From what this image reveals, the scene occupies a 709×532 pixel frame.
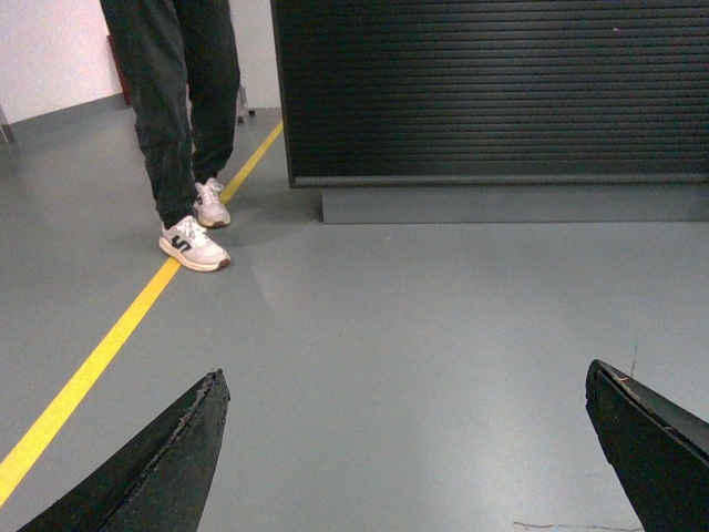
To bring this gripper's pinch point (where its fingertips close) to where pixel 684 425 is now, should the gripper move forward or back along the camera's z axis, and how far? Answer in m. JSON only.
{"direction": "back", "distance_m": 0.025}

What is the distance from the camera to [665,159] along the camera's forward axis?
1.348 meters

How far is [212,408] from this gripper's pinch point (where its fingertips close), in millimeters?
42

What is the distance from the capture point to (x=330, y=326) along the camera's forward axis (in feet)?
3.425

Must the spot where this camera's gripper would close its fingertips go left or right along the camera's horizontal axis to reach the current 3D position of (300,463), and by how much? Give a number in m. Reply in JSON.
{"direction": "left", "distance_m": 0.119}

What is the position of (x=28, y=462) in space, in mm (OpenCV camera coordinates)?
(-569, 319, 730)

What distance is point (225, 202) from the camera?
1.730m

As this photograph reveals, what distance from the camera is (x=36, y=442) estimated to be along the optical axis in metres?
0.765

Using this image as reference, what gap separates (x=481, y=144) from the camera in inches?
52.39

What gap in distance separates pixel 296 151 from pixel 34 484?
1017 millimetres

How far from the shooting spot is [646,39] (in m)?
1.189

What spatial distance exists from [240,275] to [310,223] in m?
0.385

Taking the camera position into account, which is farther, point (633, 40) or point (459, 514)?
point (633, 40)

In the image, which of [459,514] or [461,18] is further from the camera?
[461,18]

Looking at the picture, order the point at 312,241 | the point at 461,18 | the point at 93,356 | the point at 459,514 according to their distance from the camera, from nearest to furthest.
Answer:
the point at 459,514 → the point at 93,356 → the point at 461,18 → the point at 312,241

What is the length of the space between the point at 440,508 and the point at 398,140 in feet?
3.304

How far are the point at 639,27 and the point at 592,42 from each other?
12.3cm

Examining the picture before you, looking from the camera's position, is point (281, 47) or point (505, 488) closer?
point (505, 488)

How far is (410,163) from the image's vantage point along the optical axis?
4.466 ft

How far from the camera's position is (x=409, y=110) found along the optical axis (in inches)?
50.59

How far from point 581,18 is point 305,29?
2.405 ft

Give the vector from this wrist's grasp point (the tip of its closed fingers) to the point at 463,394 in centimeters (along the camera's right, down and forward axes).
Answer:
(17.7, 21.1, 75.7)

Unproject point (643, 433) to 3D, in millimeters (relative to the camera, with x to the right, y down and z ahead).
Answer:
(51, 30, 81)

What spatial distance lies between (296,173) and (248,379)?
720 millimetres

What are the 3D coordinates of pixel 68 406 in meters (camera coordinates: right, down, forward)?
(-0.576, 0.256, 0.837)

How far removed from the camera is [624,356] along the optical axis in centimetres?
94.2

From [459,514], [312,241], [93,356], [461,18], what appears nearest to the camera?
[459,514]
